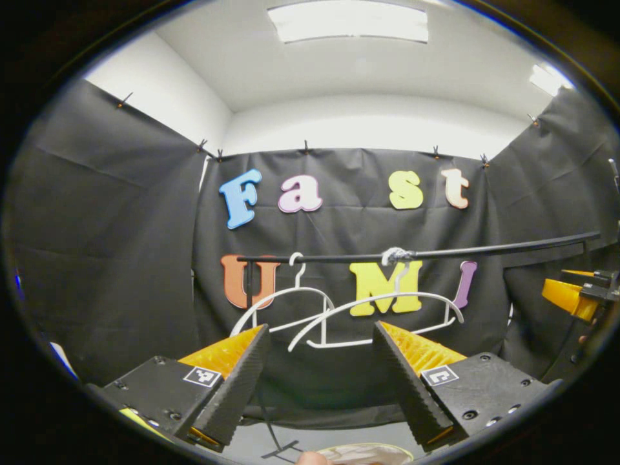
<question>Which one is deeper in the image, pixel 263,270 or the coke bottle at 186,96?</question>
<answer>Not in view.</answer>
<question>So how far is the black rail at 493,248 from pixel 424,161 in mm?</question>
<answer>932</answer>
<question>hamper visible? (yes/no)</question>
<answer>No.</answer>
